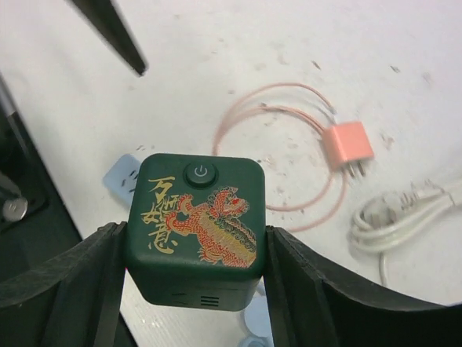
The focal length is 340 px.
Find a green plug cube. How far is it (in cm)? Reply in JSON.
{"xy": [194, 246], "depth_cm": 12.7}
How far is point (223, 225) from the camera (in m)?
0.132
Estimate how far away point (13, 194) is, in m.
0.172
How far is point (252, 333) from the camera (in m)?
0.334
